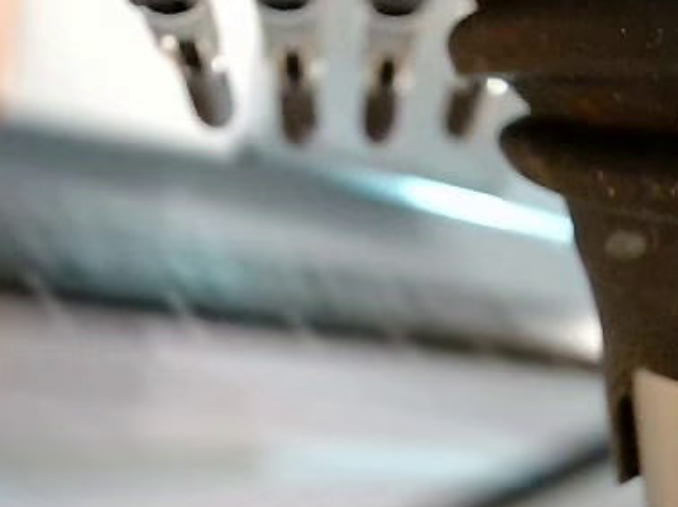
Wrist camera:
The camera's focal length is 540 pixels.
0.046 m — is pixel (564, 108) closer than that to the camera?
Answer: no
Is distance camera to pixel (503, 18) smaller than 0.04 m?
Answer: no
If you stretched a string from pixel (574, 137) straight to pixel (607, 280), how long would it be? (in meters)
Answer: ~0.027 m
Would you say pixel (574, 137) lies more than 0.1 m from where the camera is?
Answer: no
